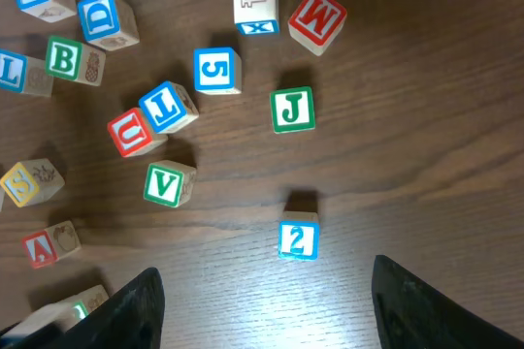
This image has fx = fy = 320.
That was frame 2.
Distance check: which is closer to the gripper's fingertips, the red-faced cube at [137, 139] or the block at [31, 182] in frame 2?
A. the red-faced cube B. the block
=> A. the red-faced cube
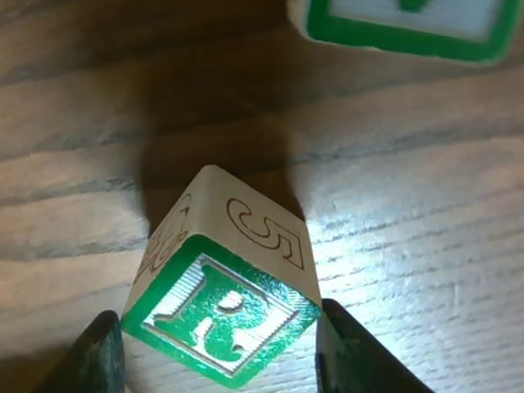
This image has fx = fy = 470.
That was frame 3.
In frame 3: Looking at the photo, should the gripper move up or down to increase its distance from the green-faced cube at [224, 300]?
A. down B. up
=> A. down
